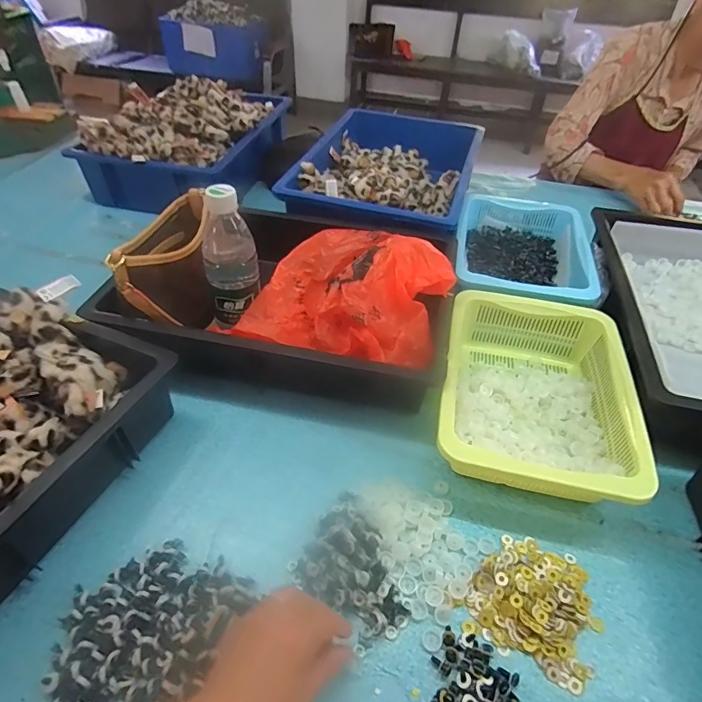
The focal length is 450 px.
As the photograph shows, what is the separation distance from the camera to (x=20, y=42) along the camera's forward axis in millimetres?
2017

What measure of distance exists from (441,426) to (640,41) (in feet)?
3.907

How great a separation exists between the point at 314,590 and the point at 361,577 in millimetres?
43

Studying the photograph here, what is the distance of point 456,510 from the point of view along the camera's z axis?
0.473 m

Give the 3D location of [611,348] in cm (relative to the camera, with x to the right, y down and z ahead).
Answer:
(32.1, -0.3, 55.7)

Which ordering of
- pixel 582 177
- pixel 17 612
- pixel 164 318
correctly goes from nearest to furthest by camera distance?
pixel 17 612, pixel 164 318, pixel 582 177

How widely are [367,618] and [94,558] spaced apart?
257 mm

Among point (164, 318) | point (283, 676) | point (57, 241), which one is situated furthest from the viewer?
point (57, 241)

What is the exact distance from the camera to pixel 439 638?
0.389 metres

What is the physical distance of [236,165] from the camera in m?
0.930

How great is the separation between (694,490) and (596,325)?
0.715 feet

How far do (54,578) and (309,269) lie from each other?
0.449m

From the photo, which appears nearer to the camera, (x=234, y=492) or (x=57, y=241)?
(x=234, y=492)

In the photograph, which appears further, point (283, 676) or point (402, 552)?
point (402, 552)

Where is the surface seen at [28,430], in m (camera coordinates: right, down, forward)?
(-0.310, 0.076, 0.434)

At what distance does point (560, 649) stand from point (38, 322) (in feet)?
2.001

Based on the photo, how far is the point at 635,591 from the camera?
0.428 metres

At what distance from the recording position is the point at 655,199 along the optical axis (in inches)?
36.61

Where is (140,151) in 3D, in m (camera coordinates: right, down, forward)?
(-0.398, -0.377, 0.856)

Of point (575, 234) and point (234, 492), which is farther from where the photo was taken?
point (575, 234)

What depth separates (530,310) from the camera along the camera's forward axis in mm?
619

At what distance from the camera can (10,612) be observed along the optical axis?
0.386m

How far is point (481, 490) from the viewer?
0.496m
